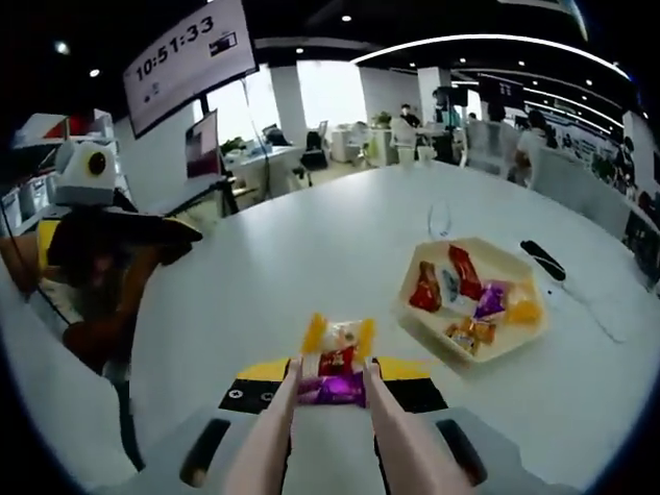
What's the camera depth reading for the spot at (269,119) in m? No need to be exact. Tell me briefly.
3.9 m.

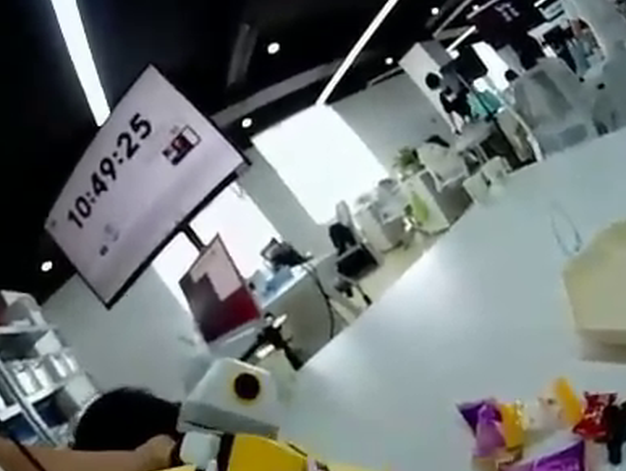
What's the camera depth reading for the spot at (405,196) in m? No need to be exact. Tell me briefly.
4.2 m.

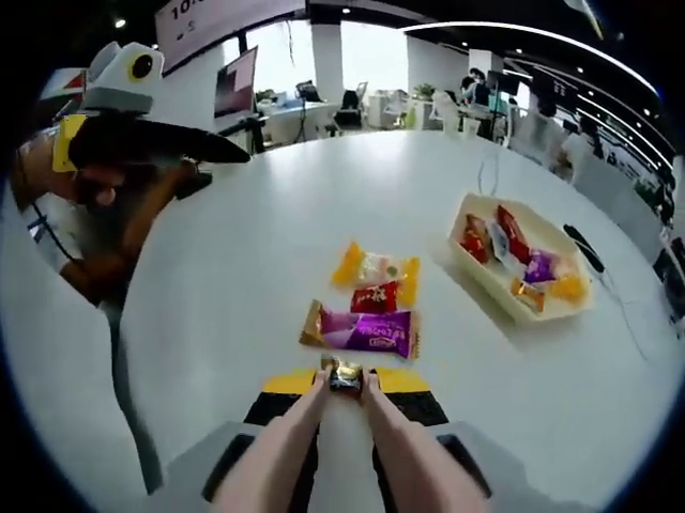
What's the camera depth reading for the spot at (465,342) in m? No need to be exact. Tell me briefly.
0.2 m.

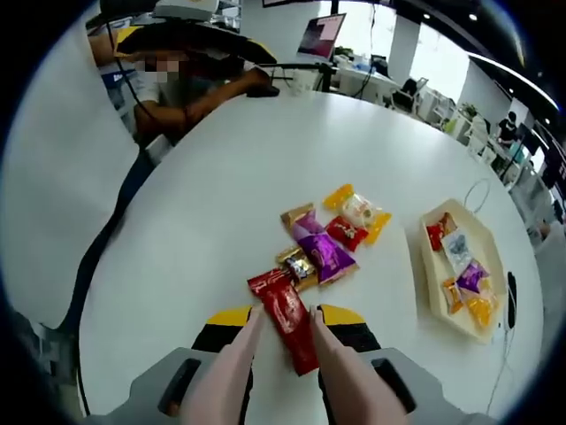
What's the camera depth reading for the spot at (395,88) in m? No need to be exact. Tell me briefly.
1.4 m.

